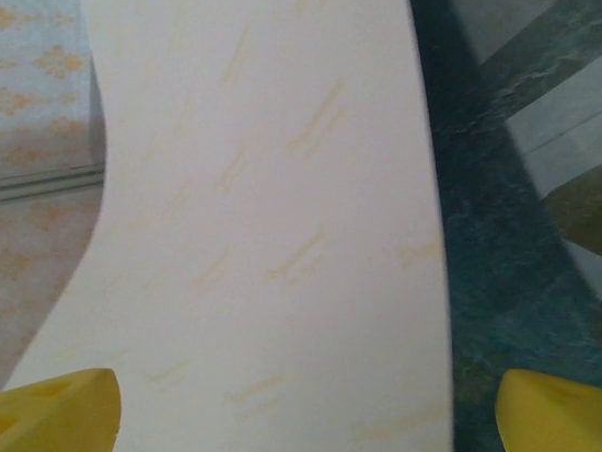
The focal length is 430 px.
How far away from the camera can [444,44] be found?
124mm

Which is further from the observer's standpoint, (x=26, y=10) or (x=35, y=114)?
(x=35, y=114)

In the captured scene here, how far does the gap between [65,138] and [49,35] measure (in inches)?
8.61

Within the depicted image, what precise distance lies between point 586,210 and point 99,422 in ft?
0.394

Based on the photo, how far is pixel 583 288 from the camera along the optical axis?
0.108 metres

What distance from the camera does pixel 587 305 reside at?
108mm

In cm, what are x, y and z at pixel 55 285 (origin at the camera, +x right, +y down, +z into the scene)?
(-40.4, 9.7, 70.4)

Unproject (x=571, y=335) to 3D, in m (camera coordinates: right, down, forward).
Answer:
(0.073, 0.030, 0.114)

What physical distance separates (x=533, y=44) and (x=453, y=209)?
0.051m

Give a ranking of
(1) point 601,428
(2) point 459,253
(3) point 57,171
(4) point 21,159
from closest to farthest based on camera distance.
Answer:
(1) point 601,428 < (2) point 459,253 < (4) point 21,159 < (3) point 57,171

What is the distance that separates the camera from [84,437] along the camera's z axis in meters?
0.080

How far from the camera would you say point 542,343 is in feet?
0.397

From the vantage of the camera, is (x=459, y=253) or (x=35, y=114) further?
(x=35, y=114)

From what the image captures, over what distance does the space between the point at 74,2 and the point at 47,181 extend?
1.239 ft

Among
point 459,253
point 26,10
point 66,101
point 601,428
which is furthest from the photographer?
point 66,101

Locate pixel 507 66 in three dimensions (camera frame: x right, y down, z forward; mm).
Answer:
(54, -42, 110)

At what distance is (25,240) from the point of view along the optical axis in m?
0.708

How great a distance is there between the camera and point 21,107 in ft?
1.852

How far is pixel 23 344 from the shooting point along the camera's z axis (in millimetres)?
657

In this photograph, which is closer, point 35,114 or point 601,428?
point 601,428

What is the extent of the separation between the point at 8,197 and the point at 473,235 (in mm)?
780

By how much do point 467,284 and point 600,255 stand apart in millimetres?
42

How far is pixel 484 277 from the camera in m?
0.132
